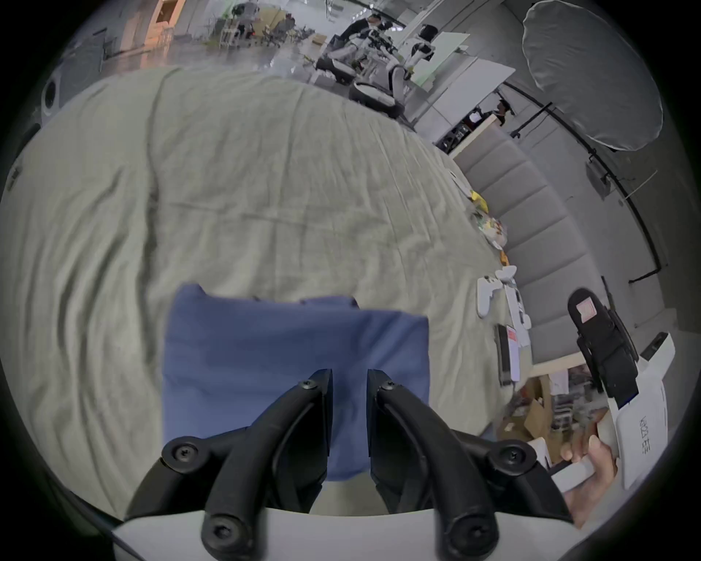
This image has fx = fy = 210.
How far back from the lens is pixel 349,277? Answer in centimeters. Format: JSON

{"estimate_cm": 27.1}

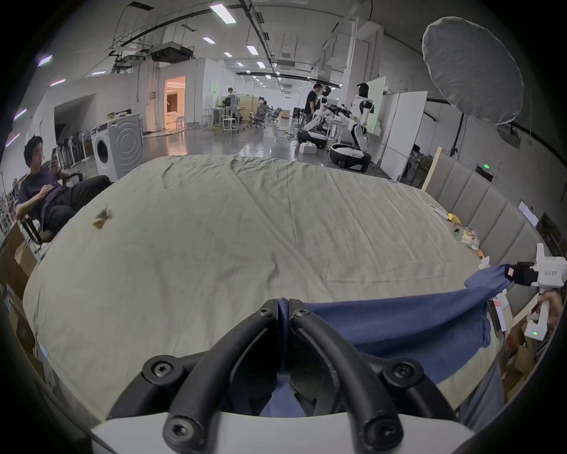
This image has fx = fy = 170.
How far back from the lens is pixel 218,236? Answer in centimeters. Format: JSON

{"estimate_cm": 37.4}

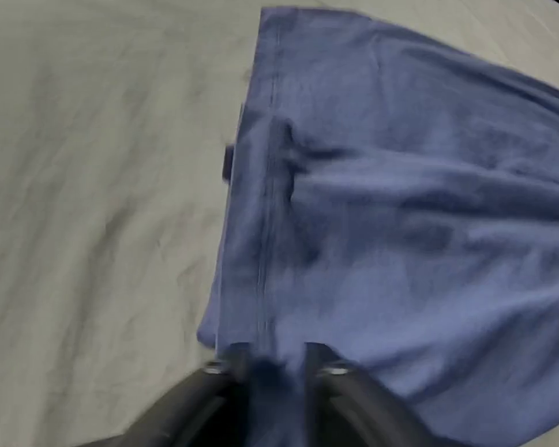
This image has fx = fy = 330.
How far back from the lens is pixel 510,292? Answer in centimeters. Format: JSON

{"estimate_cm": 15.8}

